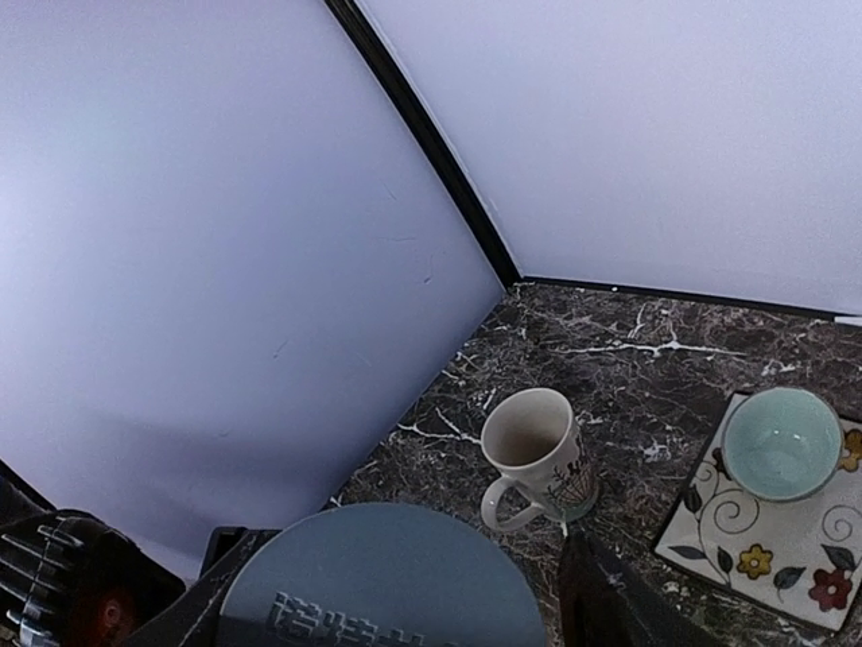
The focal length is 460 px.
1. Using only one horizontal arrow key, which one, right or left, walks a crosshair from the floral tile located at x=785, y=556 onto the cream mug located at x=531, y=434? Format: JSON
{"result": "left"}
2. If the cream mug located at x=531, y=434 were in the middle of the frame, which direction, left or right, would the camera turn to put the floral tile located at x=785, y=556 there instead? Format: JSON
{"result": "right"}
